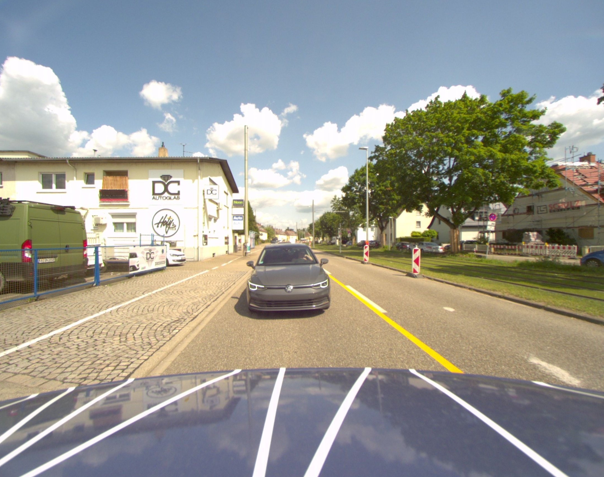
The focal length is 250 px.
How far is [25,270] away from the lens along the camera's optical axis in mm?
6035

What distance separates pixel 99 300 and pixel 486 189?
2774 cm

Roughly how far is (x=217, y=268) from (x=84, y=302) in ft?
28.0

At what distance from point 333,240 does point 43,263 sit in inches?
2949

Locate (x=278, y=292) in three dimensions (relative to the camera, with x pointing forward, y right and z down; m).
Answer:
(4.80, -0.47, 1.03)

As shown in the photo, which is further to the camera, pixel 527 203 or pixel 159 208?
pixel 527 203

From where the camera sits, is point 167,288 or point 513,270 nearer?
point 167,288

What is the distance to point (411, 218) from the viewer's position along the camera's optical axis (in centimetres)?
6200

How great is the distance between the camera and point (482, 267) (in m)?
16.0

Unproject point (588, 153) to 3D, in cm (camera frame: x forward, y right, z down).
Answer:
(3081, 3153, -936)

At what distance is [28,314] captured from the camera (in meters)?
5.11

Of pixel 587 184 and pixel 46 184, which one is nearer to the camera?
pixel 46 184

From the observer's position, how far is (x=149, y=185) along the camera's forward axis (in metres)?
17.1

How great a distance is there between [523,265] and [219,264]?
1821 centimetres

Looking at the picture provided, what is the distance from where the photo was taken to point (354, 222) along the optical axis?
5567 centimetres

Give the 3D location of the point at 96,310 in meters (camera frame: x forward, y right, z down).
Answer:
(5.50, -4.81, 1.67)

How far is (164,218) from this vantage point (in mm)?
17142

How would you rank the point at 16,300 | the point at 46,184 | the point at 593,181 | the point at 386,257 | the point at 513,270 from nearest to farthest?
the point at 16,300, the point at 513,270, the point at 46,184, the point at 386,257, the point at 593,181

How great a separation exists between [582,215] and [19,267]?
39420mm

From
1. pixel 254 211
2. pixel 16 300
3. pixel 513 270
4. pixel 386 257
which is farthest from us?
pixel 254 211

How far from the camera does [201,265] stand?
50.6ft

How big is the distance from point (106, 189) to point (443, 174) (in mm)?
30798

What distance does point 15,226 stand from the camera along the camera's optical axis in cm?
604
